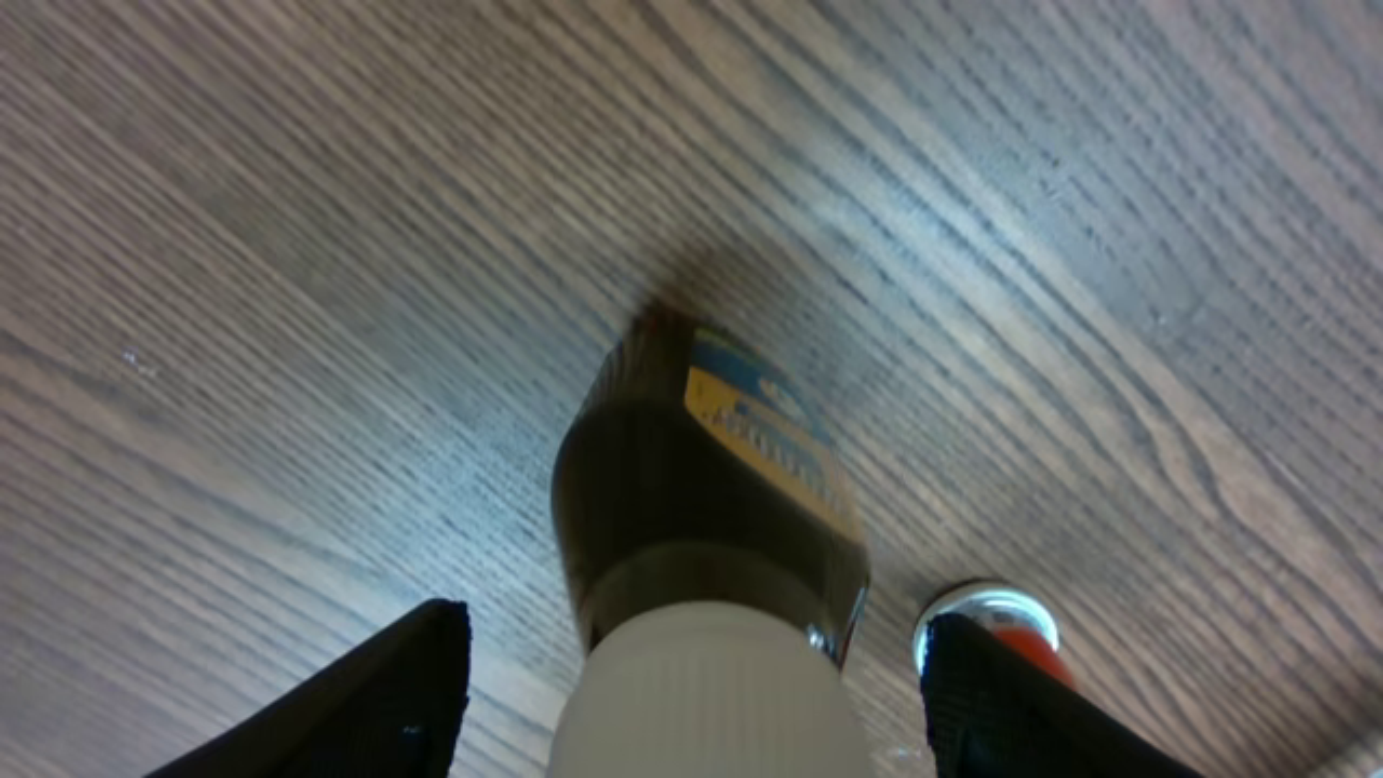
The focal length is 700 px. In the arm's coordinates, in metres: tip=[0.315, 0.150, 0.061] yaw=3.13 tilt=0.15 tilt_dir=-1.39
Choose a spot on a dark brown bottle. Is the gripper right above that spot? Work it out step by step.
Dark brown bottle: pixel (703, 508)
Going straight down, the gripper lands at: (700, 444)
Gap right in the picture ≈ 0.002 m
Gap up in the picture ≈ 0.022 m (as if seen from straight overhead; perspective puts the point's pixel below the landing spot)
Picture right, in the arm's axes = (cos(yaw), sin(yaw)) = (cos(3.13), sin(3.13)) = (-1.000, 0.012)
Picture up, in the arm's axes = (-sin(yaw), cos(yaw)) = (-0.012, -1.000)
Move = gap right × picture right + gap up × picture up = 0.002 × (-1.000, 0.012) + 0.022 × (-0.012, -1.000) = (-0.002, -0.022) m
Goal = tip + move = (0.315, 0.150) + (-0.002, -0.022) = (0.313, 0.128) m
Distance to move = √((-0.002)² + (-0.022)²) = 0.022 m
Lined up (within 0.02 m)? 0.022 ≥ 0.02, so no
